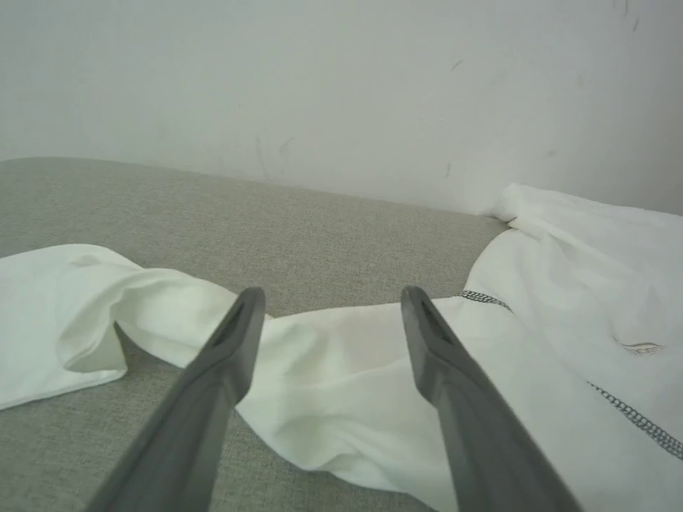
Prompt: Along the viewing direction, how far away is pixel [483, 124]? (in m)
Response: ~0.440 m

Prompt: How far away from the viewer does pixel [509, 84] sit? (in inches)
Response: ~16.0 in

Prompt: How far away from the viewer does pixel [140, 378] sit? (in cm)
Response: ~16.1 cm

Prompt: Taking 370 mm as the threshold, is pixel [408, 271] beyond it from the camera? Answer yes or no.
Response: no

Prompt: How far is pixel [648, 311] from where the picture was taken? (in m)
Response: ~0.227 m

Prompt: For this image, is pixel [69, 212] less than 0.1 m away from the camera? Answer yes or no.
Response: no

